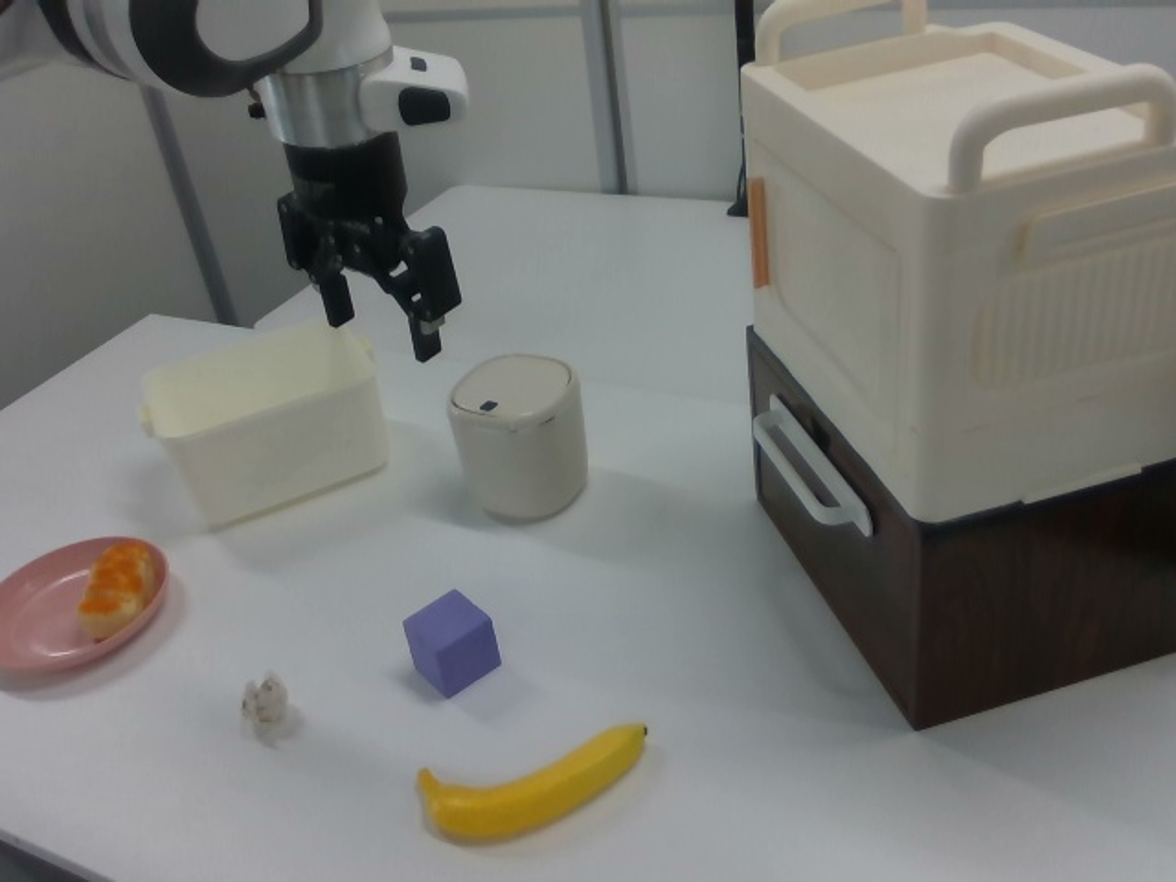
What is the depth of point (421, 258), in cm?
74.4
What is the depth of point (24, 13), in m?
0.631
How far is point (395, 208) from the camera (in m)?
0.754
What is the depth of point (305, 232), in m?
0.823
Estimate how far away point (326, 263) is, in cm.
80.4
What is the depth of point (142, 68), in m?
0.602
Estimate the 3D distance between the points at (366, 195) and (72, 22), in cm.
19.5
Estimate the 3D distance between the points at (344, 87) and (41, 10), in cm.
17.0
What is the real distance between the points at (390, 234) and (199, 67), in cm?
18.5
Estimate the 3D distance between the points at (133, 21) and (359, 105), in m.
0.149
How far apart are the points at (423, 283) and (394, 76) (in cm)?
13.6
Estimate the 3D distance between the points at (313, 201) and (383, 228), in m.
0.049
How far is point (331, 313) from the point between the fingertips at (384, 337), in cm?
4.7
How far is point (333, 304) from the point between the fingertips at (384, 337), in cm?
4.8
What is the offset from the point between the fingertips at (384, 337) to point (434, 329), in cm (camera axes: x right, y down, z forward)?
4.3, -0.1, -4.3
